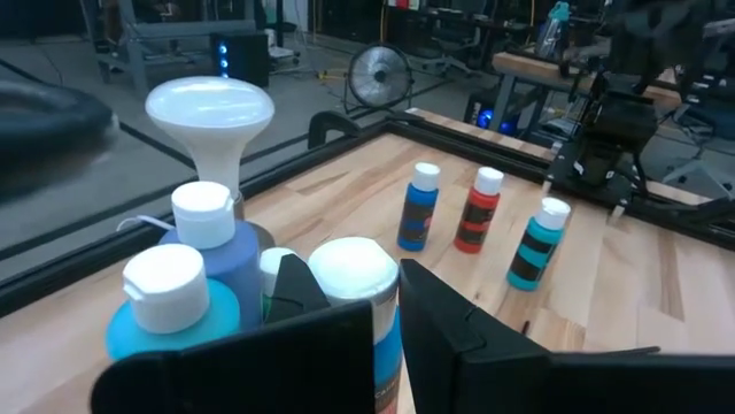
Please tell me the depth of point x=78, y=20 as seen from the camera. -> ~3689 mm
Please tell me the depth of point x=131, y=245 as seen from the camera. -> ~370 mm
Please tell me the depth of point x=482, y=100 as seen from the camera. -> ~2382 mm
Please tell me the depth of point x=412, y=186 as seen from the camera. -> ~395 mm
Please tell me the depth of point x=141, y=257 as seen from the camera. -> ~140 mm
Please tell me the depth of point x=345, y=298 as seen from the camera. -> ~97 mm
